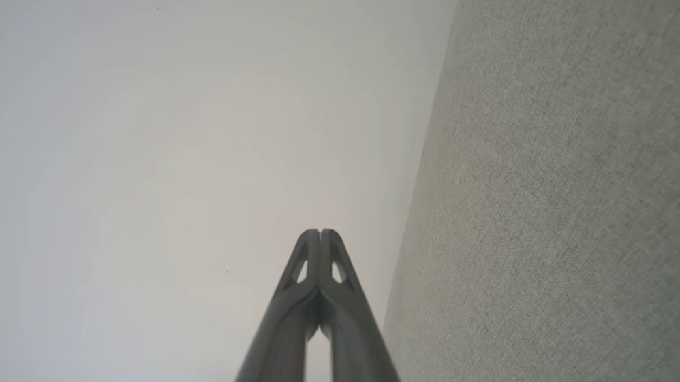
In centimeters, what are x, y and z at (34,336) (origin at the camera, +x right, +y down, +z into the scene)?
(-68.3, 32.7, 69.0)

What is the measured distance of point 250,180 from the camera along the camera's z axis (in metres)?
0.576

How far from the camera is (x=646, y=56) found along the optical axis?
0.125 m

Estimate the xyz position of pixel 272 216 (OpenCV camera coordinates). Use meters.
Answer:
(-0.123, 0.047, 0.611)

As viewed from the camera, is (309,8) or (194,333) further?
(194,333)

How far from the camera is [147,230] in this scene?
2.036 ft

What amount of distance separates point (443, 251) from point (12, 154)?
685 millimetres

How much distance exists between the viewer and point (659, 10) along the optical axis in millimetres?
119

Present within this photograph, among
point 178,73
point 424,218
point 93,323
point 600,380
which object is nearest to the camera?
point 600,380

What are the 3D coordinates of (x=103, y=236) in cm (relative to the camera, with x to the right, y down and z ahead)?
(-45.5, 8.9, 61.3)

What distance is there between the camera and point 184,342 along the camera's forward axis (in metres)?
0.783

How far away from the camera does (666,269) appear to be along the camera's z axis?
12.2 centimetres

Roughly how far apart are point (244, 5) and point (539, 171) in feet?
1.496

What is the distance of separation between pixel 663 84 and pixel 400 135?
1.512ft

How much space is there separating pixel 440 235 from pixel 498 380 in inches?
4.82

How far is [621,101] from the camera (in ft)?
0.445

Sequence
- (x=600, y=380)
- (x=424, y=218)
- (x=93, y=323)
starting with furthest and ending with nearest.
(x=93, y=323) > (x=424, y=218) > (x=600, y=380)

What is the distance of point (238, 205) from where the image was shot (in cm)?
59.6

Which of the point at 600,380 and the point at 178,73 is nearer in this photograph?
the point at 600,380

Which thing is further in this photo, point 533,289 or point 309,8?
point 309,8

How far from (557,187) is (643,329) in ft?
0.222

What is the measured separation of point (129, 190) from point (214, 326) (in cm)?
38.2

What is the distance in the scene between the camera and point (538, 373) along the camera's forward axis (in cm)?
18.6
